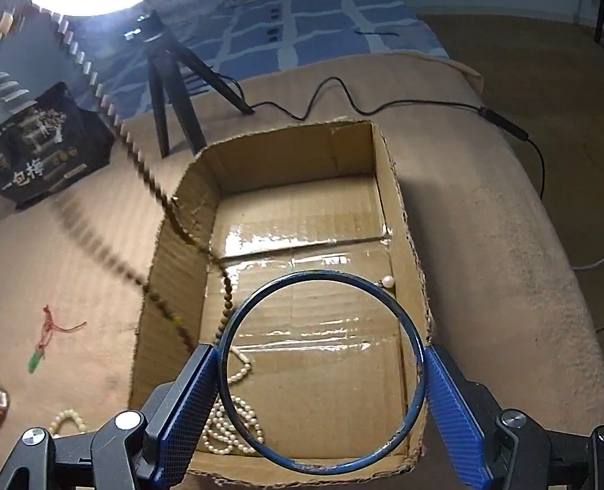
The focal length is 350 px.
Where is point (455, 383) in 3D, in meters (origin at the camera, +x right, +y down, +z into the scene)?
(0.042, 0.038, 0.085)

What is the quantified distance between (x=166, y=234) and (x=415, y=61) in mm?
416

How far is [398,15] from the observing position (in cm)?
59.7

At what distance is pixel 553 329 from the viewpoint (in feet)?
0.685

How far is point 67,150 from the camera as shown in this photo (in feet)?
1.415

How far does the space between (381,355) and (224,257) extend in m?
0.157

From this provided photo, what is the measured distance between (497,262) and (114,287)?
35.9 centimetres

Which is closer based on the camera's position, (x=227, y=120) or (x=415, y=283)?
(x=415, y=283)

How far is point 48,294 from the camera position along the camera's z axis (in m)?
0.349

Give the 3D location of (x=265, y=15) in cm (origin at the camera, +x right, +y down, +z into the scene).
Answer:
(-9.9, -57.7, 74.8)

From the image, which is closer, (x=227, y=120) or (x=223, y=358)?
(x=223, y=358)

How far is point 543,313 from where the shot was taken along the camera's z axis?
0.217 metres

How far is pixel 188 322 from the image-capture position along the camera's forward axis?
10.18 inches

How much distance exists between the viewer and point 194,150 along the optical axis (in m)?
0.362

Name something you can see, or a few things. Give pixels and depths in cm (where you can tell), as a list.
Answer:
- pearl bracelet (68,421)
- tripod (178,103): 33.4 cm
- black bag (42,146): 42.3 cm
- dark blue bangle (243,323)
- single pearl (389,282)
- white pearl necklace (223,423)

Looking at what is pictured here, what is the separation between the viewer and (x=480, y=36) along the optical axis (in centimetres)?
111.8

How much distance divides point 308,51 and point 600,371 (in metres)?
0.602
